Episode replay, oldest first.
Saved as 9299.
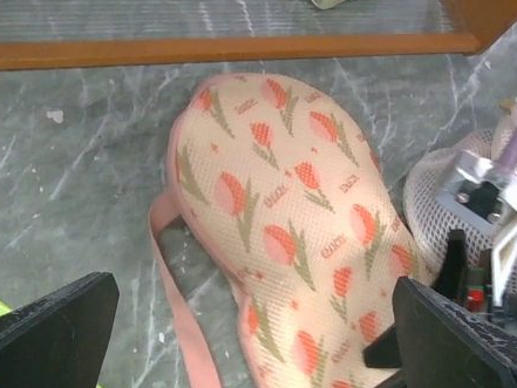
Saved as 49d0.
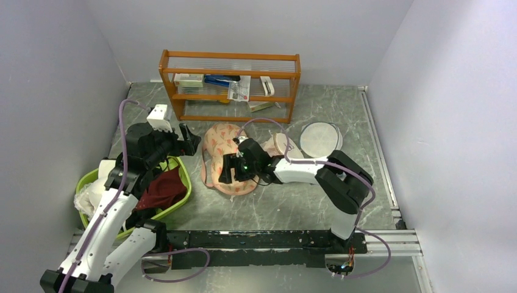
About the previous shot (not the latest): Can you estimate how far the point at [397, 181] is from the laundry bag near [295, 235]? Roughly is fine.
About 15 centimetres.
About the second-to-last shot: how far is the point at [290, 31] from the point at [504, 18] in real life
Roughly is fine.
About 21 centimetres.
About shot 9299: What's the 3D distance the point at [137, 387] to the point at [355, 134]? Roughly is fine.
About 25 centimetres.
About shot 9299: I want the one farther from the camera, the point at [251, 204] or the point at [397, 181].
The point at [397, 181].
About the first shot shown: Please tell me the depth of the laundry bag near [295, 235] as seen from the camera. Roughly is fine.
About 35 centimetres.
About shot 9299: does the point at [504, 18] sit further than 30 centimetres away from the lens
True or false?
True.
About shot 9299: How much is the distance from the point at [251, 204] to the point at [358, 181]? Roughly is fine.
About 9 centimetres.
